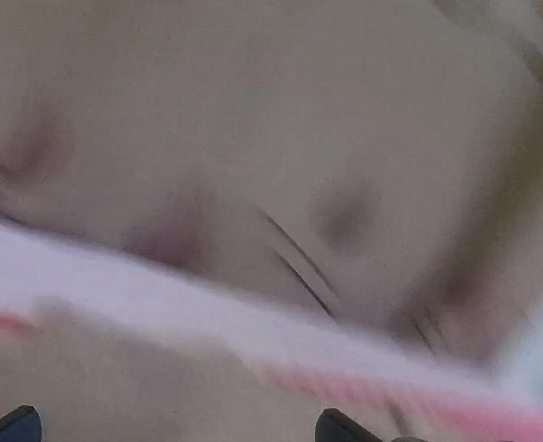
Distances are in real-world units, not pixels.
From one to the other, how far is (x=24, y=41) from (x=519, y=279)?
581 millimetres

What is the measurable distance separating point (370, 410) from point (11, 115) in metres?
0.352

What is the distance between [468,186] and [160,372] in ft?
1.146

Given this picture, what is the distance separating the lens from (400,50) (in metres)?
0.355

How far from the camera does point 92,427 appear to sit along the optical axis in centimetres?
19.0

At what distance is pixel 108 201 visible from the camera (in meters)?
0.328

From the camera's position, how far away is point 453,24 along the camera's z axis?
0.356 metres

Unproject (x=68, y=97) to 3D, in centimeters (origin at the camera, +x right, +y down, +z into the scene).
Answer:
(-12.9, -8.6, 28.2)

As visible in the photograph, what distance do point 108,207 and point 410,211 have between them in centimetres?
27.3

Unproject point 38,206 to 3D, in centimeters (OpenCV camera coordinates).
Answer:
(-16.5, -1.4, 30.6)

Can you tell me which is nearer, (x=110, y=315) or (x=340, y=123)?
(x=110, y=315)

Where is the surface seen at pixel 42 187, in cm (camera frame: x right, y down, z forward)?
(-15.9, -2.7, 30.1)

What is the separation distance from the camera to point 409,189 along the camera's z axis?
423mm

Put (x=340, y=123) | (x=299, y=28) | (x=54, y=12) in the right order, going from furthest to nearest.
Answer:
(x=340, y=123) > (x=299, y=28) > (x=54, y=12)

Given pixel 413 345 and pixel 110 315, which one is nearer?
pixel 110 315

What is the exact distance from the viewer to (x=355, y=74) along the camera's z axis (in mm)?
355

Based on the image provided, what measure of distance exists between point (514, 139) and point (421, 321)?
0.221m

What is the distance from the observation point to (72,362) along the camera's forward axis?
0.718 ft

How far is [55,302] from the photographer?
10.61 inches

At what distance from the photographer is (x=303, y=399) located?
1.023ft

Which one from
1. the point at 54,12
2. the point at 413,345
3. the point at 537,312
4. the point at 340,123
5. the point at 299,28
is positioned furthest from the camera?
the point at 537,312

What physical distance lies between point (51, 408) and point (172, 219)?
194 mm

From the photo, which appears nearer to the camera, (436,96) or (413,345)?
(436,96)
